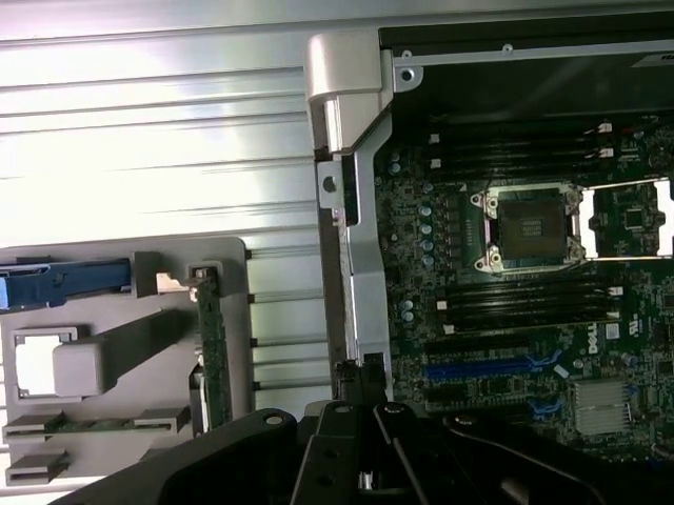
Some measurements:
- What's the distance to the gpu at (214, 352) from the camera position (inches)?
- 12.2 inches.
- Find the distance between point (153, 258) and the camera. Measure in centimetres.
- 35.4 centimetres.
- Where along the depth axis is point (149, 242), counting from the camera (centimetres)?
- 36.6 centimetres.
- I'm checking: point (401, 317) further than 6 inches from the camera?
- Yes.
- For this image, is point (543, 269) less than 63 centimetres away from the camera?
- Yes.
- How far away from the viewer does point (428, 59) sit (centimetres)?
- 20.3 centimetres.
